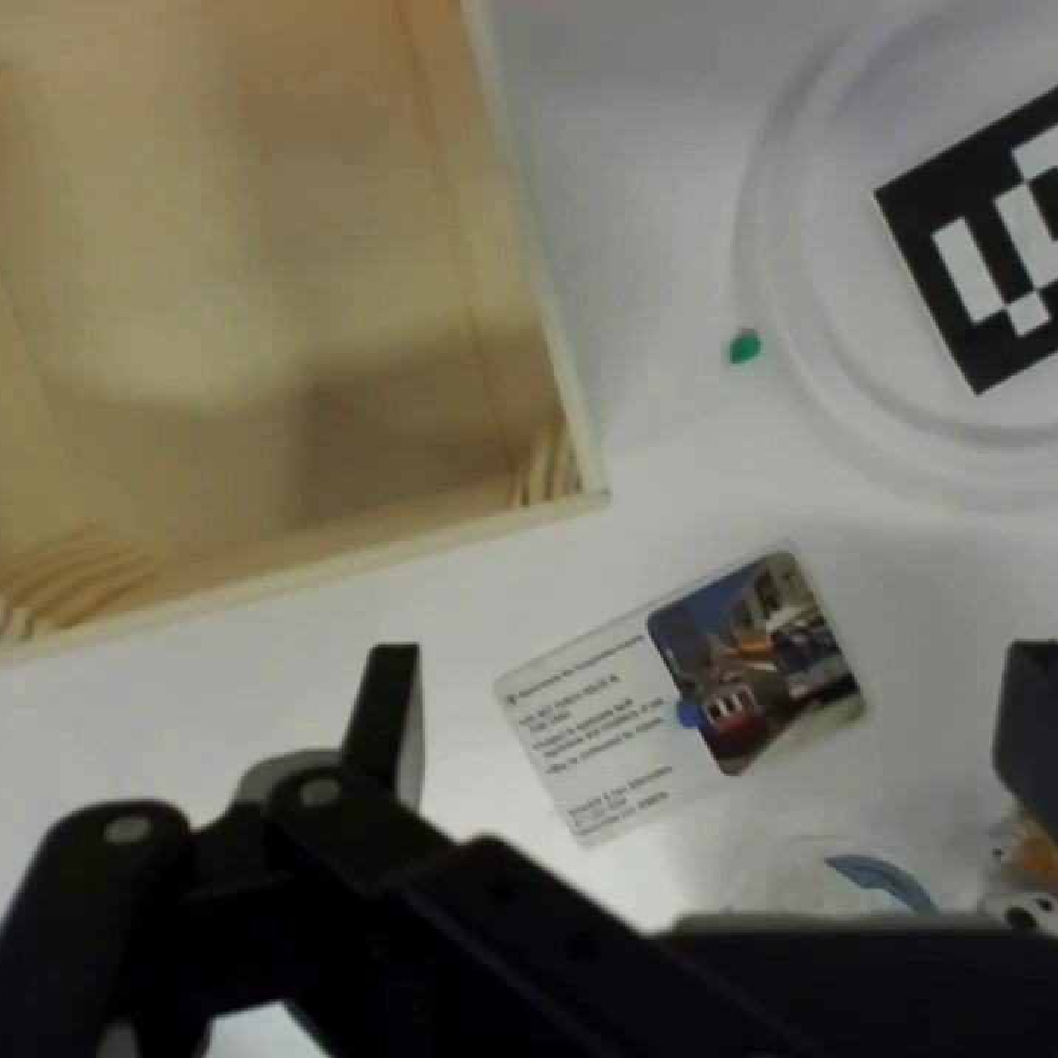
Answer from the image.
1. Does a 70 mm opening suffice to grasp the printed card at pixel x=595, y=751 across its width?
yes
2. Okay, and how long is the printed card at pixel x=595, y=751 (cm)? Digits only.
8.5
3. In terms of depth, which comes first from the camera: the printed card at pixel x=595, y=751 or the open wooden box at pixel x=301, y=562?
open wooden box
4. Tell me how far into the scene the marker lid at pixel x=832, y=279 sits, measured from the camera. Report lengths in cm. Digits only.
25.5
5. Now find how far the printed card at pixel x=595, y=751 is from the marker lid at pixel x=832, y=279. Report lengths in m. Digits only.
0.131
